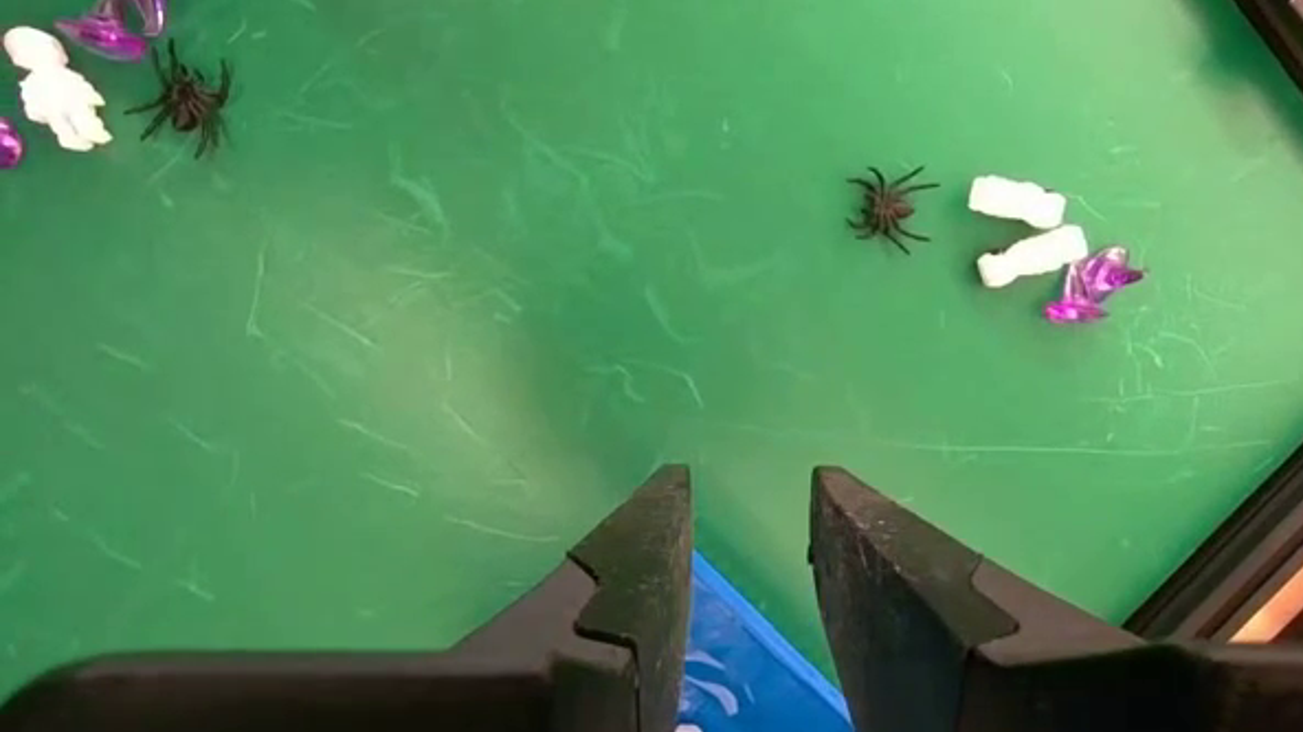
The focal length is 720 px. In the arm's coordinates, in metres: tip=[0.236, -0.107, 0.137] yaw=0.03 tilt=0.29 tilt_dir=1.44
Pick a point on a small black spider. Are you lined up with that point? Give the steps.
Small black spider: at (187, 102)
Going straight down, the gripper lands at: (710, 407)
Offset right in the image: about -0.167 m
Offset up in the image: about 0.097 m
Image right, in the arm's axes = (cos(yaw), sin(yaw)) = (cos(0.03), sin(0.03)) = (1.000, 0.030)
Image up, in the arm's axes = (-sin(yaw), cos(yaw)) = (-0.030, 1.000)
Move = offset right * image right + offset up * image up = -0.167 * (1.000, 0.030) + 0.097 * (-0.030, 1.000) = (-0.170, 0.092) m
Goal = tip + move = (0.236, -0.107) + (-0.170, 0.092) = (0.066, -0.015) m
Distance to move = sqrt((-0.170)^2 + 0.092^2) = 0.193 m
Lined up (within 0.02 m)? 0.193 >= 0.02, so no
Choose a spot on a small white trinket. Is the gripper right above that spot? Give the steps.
Small white trinket: at (1038, 256)
Going straight down, the gripper lands at: (710, 407)
Offset right in the image: about 0.114 m
Offset up in the image: about 0.053 m
Image right, in the arm's axes = (cos(yaw), sin(yaw)) = (cos(0.03), sin(0.03)) = (1.000, 0.030)
Image up, in the arm's axes = (-sin(yaw), cos(yaw)) = (-0.030, 1.000)
Move = offset right * image right + offset up * image up = 0.114 * (1.000, 0.030) + 0.053 * (-0.030, 1.000) = (0.112, 0.056) m
Goal = tip + move = (0.236, -0.107) + (0.112, 0.056) = (0.348, -0.051) m
Distance to move = sqrt(0.112^2 + 0.056^2) = 0.125 m
Lined up (within 0.02 m)? 0.125 >= 0.02, so no
